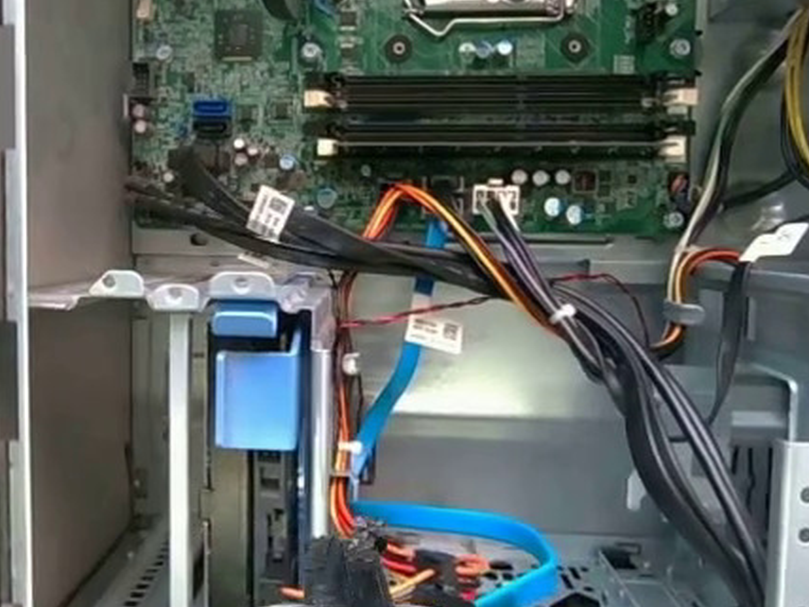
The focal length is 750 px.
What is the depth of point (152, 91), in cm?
32.9
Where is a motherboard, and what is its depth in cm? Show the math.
Pixel: (441, 2)
Edge pixels: (135, 19), (695, 25)
Apparent size = √((695 − 135)² + (25 − 19)²) = 560 px
Real size ≈ 24.1 cm
Distance = focal length × real size ÷ apparent size = 750 × 24.1 ÷ 560 = 32.3 cm
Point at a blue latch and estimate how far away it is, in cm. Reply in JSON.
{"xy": [256, 384], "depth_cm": 20.0}
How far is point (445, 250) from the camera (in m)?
0.289
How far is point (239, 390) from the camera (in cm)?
20.0
